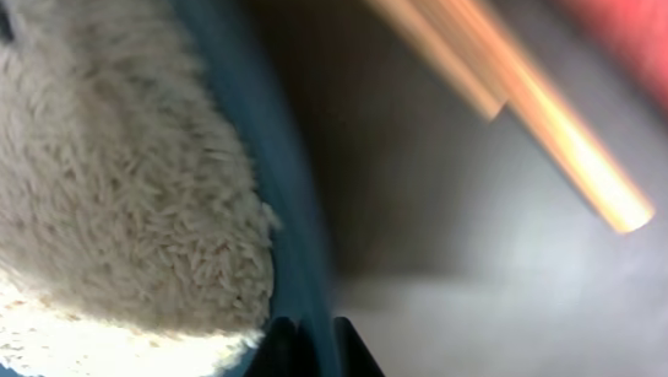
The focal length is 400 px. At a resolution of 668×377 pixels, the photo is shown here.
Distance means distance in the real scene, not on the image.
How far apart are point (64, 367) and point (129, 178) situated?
0.074 meters

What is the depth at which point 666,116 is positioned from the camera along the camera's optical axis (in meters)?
0.085

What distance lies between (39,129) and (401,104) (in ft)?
0.292

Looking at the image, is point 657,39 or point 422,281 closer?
point 657,39

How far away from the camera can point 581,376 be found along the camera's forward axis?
108 millimetres

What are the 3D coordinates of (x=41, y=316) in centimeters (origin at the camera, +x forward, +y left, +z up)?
(11.5, 8.9, -3.9)

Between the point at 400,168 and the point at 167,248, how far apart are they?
0.065 m

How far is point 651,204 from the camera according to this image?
0.297 feet

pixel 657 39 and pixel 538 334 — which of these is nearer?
pixel 657 39

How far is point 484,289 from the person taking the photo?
0.335 feet

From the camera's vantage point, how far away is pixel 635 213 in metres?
0.092

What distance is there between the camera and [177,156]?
9.8 cm

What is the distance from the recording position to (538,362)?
0.108 metres

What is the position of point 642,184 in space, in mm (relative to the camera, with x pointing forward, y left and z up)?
(89, -67, 1)

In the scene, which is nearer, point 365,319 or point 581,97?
point 581,97

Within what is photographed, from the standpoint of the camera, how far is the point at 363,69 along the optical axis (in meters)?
0.088

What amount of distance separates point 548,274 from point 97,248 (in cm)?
11.8

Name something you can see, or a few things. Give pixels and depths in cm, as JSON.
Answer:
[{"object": "rice", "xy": [80, 195], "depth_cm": 10.1}]
